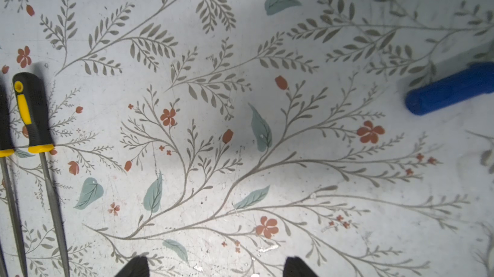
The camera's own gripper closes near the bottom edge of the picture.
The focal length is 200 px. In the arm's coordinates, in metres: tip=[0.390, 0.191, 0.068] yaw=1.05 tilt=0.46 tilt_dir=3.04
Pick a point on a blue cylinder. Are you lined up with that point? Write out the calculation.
Blue cylinder: at (454, 88)
Spot straight below the gripper: (235, 219)
Error right in the image ≈ 0.123 m
Error up in the image ≈ 0.085 m
Image right, in the arm's axes = (cos(yaw), sin(yaw)) = (cos(1.05), sin(1.05)) = (0.498, 0.867)
Image up, in the arm's axes = (-sin(yaw), cos(yaw)) = (-0.867, 0.498)
Move = error right × image right + error up × image up = 0.123 × (0.498, 0.867) + 0.085 × (-0.867, 0.498) = (-0.012, 0.149) m
Target = tip + move = (0.390, 0.191) + (-0.012, 0.149) = (0.378, 0.340) m
Length of the move = √((-0.012)² + 0.149²) = 0.149 m
Lined up (within 0.02 m)? 0.149 ≥ 0.02, so no
